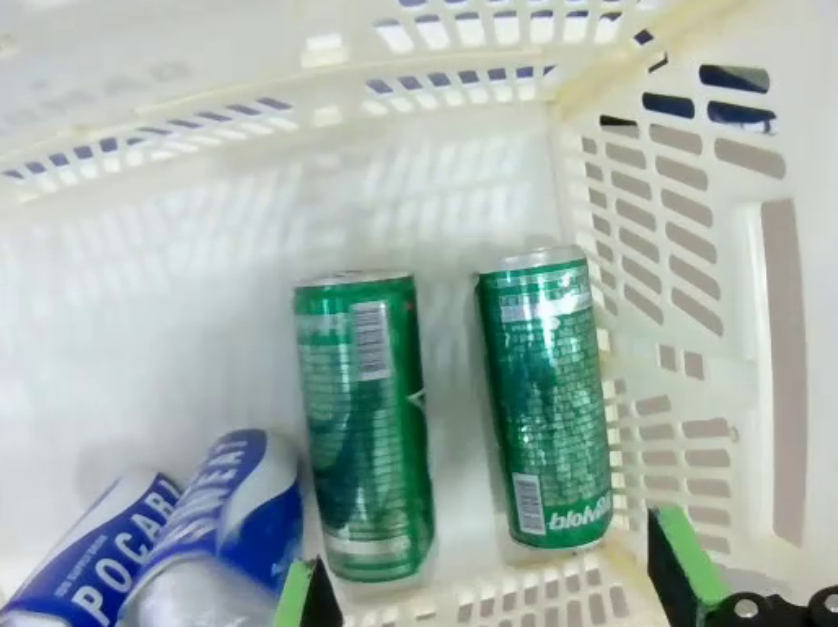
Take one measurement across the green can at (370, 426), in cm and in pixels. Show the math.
Actual size ≈ 4.7 cm
Edges: (308, 431), (424, 422)
Size in the image = sqrt((424 - 308)^2 + (431 - 422)^2) = 116 px
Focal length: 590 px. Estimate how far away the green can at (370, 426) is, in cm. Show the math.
Depth = focal length * actual size / size in the image = 590 * 4.7 / 116 = 23.9 cm
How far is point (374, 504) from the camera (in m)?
0.230
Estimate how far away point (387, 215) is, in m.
0.265
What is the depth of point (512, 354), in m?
0.244
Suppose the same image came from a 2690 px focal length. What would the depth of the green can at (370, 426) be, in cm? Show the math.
Depth = focal length * actual size / size in the image = 2690 * 4.7 / 116 = 109.0 cm
